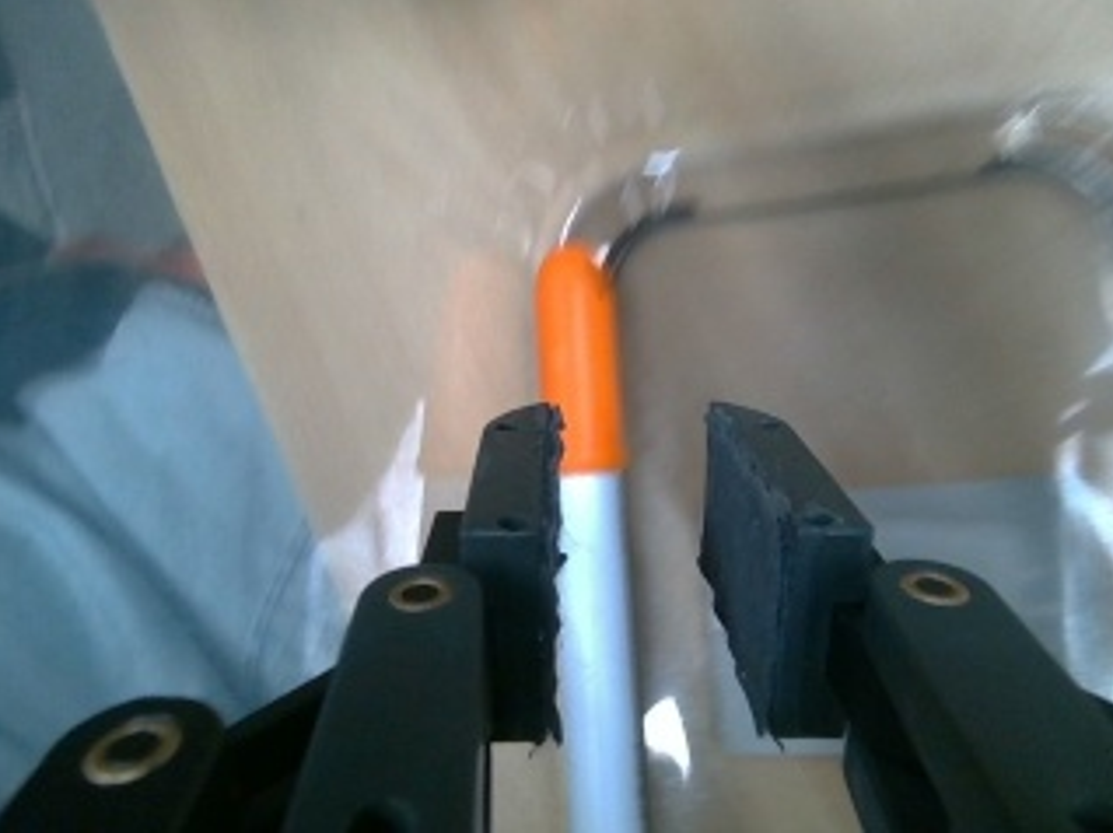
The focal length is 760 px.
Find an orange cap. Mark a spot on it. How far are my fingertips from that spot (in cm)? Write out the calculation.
Where the fingertips would meet: at (626, 457), depth ≈ 11.2 cm
Orange cap: at (575, 299), depth ≈ 15.2 cm
Ahead = object depth - fingertip depth = 15.2 - 11.2 = 4.0 cm
Right of the fingertips ≈ -0.7 cm
Down from the fingertips ≈ -2.9 cm
Straight-line distance = sqrt(ahead^2 + right^2 + down^2) = sqrt(4.0^2 + (-0.7)^2 + (-2.9)^2) = 5.0 cm
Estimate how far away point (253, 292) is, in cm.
19.4
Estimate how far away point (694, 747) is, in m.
0.153
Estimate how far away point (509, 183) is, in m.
0.177
